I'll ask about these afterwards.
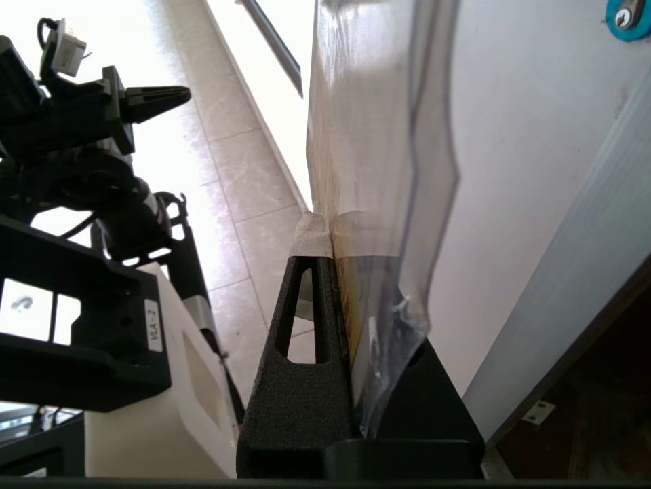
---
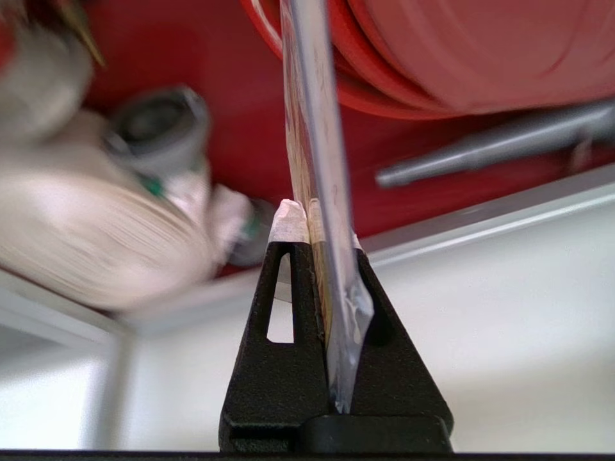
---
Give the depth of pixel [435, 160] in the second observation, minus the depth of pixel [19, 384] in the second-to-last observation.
30.5 cm
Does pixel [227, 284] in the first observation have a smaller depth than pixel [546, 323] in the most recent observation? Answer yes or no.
No
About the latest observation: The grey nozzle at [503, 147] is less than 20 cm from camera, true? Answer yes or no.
No
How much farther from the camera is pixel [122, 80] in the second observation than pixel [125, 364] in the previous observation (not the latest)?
17.1 cm
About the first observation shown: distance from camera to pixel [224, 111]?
229.9 cm
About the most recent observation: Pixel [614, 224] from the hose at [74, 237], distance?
57.1 cm
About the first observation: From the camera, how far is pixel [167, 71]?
252.8 cm
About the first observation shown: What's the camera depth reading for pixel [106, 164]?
50.8 cm
